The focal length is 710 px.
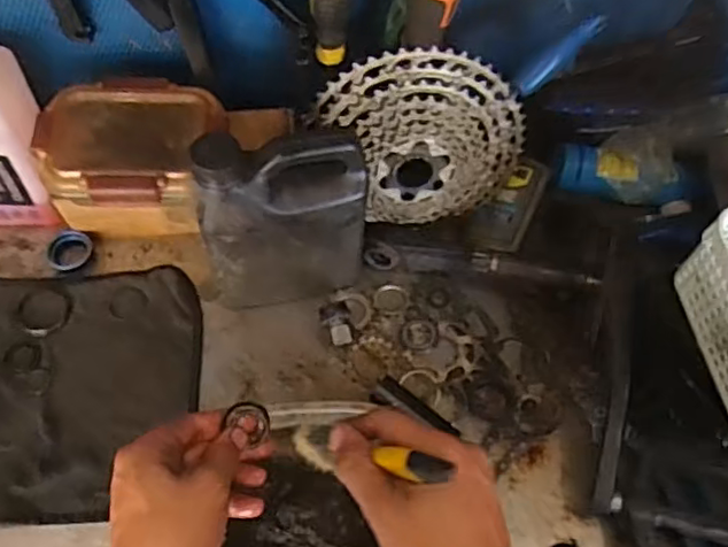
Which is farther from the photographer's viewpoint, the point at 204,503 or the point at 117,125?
the point at 117,125

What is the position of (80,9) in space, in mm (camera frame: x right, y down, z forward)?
(-221, -205, 552)

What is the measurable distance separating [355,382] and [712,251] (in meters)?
0.299

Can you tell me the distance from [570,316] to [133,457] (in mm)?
402

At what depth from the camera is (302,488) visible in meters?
0.565

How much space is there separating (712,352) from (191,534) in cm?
38.0

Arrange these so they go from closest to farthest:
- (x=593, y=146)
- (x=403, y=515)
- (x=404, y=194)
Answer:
(x=403, y=515) → (x=404, y=194) → (x=593, y=146)

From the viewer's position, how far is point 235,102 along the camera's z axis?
0.610 metres

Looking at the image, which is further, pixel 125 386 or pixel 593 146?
pixel 593 146

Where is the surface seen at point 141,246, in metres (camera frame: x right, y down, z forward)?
(-0.210, -0.026, 0.670)

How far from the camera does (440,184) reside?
0.611 m

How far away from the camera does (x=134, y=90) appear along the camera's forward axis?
0.577 m

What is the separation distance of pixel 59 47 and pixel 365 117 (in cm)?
26.5

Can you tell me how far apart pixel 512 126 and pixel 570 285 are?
0.143 m

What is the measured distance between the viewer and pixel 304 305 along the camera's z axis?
64.8cm

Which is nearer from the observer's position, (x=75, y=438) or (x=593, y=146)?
(x=75, y=438)

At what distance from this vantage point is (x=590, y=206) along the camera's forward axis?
0.672 metres

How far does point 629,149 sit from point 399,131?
25.1cm

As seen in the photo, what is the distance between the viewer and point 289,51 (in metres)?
0.603

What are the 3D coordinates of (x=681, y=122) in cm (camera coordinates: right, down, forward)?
(30.3, -14.4, 67.5)

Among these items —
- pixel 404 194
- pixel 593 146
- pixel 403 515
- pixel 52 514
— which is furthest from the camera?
pixel 593 146

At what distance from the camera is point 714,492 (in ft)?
1.881

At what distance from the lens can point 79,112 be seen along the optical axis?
57.5 centimetres
